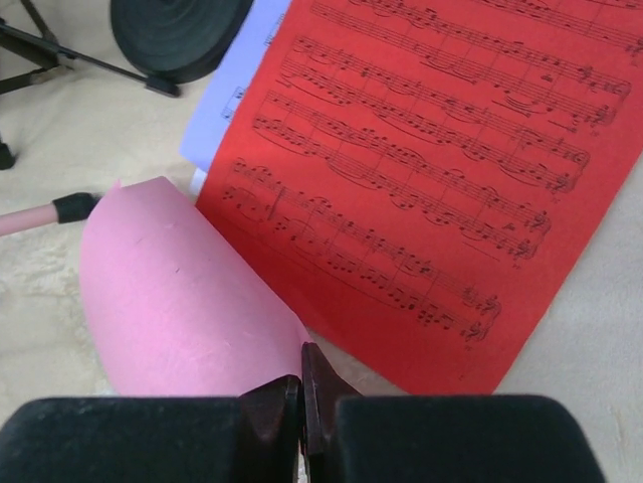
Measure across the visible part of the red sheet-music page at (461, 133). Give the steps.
Physical span ~ 21.0 cm
Opposite edges: (282, 25), (601, 217)
Apparent span = sqrt((601 - 282)**2 + (217 - 25)**2) = 372 px
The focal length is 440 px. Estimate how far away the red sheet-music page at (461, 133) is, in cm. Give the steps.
Distance = focal length * physical span / apparent span = 440 * 21.0 / 372 = 24.8 cm
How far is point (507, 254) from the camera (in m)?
0.22
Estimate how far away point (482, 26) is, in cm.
23.4
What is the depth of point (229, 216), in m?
0.28
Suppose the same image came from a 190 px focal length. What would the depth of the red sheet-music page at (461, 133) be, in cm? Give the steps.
Distance = focal length * physical span / apparent span = 190 * 21.0 / 372 = 10.7 cm
